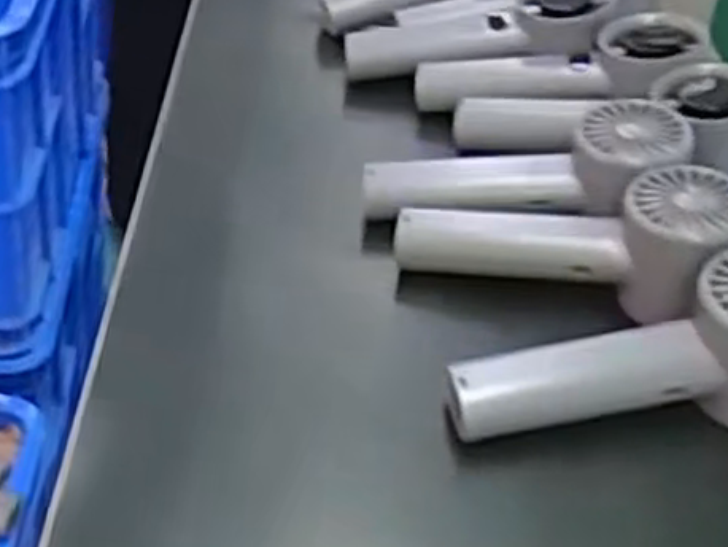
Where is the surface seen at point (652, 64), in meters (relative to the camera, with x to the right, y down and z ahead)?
(0.153, -0.112, 0.586)

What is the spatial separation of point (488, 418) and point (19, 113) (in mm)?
534

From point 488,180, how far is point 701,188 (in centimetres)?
10.4

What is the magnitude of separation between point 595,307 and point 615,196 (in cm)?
5.2

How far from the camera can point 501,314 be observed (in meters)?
0.524

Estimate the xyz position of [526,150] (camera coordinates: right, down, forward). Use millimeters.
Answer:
(84, -64, 570)

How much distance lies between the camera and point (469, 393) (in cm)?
45.1

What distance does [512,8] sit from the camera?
25.83 inches

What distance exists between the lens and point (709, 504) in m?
0.455

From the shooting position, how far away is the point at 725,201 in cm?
49.2

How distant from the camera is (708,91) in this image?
22.07 inches

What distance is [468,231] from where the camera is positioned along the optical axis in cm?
52.6

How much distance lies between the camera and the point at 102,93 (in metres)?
1.314

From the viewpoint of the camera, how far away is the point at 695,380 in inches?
17.81

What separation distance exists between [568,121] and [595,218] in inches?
2.95

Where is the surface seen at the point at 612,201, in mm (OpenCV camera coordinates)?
(116, -34, 518)
